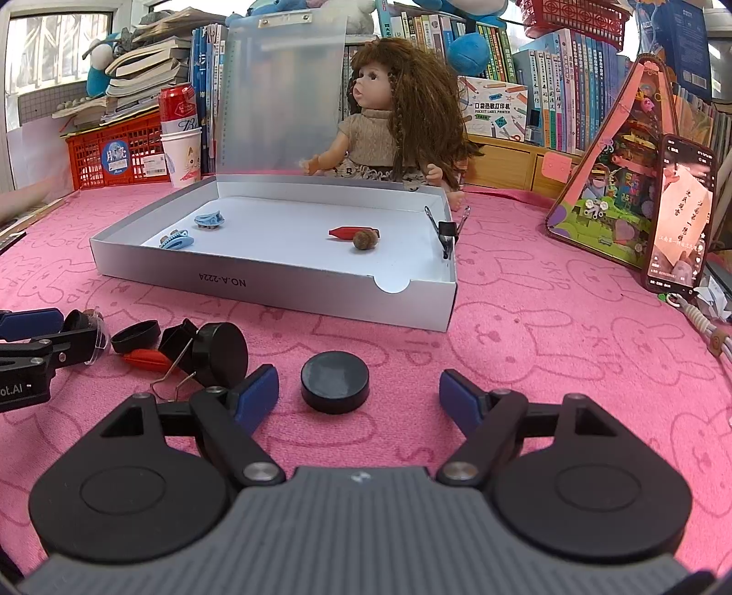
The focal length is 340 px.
- depth of the surface at (245,238)
- The depth of the surface at (245,238) is 0.316 metres.
- depth of the flat black round puck at (335,382)
- The depth of the flat black round puck at (335,382) is 0.158 metres.
- depth of the surface at (433,71)
- The depth of the surface at (433,71) is 0.356 metres.
- depth of the surface at (476,130)
- The depth of the surface at (476,130) is 0.483 metres.
- depth of the surface at (504,224)
- The depth of the surface at (504,224) is 0.386 metres.
